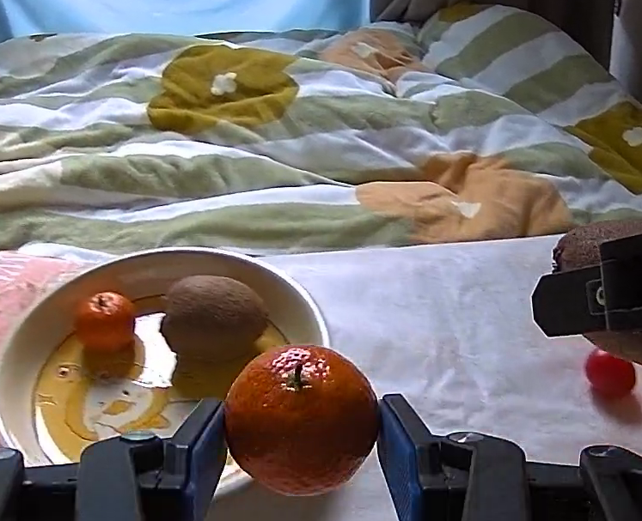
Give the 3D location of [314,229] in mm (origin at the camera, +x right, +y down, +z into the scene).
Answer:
(-7, -38, 783)

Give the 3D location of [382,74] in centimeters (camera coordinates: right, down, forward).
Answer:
(11.4, -34.7, 115.8)

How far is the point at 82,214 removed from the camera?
84.9 cm

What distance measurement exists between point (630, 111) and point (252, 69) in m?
0.662

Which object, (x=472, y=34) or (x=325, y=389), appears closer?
(x=325, y=389)

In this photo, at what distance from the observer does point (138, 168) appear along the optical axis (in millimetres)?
887

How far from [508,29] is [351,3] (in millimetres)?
524

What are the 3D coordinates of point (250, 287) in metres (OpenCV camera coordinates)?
(-0.045, 0.018, 0.410)

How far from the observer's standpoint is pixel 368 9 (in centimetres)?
145.1

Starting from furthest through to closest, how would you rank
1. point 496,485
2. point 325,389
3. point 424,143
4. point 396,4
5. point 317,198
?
1. point 396,4
2. point 424,143
3. point 317,198
4. point 325,389
5. point 496,485

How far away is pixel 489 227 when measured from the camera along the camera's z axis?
789mm

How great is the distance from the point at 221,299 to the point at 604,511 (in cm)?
30.3

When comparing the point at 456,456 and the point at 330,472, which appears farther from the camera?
the point at 330,472

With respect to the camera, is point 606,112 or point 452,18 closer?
point 606,112

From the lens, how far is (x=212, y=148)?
934 millimetres

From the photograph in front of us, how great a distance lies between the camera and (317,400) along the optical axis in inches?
5.29

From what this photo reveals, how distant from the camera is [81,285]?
40.2cm

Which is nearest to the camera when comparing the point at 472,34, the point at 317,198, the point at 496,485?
the point at 496,485

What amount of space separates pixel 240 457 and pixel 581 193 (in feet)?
2.675

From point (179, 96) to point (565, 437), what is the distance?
2.909 ft

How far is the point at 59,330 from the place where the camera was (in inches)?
15.28

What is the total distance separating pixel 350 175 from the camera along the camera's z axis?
0.903 m

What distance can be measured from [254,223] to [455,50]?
0.667 meters
